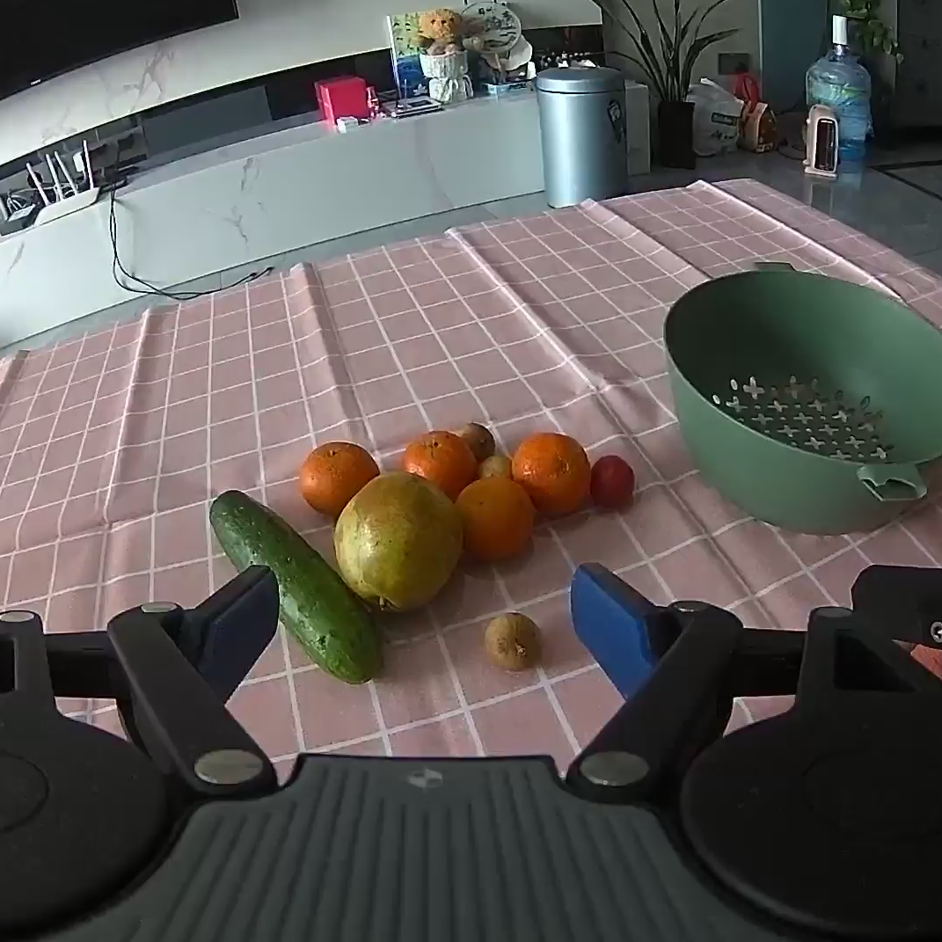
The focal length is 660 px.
Reading the objects left to right like words in a sentence, does the small red tomato near column 611, row 481 come after or before the large yellow-green fruit near column 399, row 542?
Options: after | before
=> after
Starting from the middle of the photo, should the arm slide right or left to touch the empty green colander?
Options: right | left
=> right
From the viewpoint of someone facing the lens, which side is the large yellow-green fruit near column 399, row 542 on when compared to the empty green colander, right or left?
Options: left | right
=> right
